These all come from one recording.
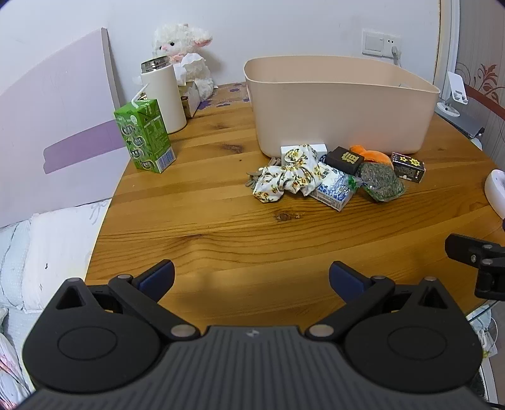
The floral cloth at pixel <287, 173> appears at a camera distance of 256 mm.
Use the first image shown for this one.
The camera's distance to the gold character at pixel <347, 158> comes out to 275 mm.
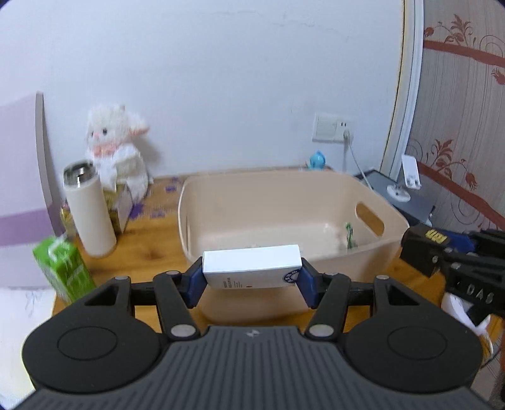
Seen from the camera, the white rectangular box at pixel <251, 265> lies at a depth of 131 mm.
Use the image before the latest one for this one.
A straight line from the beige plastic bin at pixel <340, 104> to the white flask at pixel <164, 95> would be 317 mm long.
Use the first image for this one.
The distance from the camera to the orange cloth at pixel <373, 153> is 282 mm.
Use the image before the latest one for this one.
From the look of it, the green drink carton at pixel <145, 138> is 302 mm from the camera.
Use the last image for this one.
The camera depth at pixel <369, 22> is 558 mm.
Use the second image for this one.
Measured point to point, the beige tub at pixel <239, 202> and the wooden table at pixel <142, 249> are 193 mm apart.
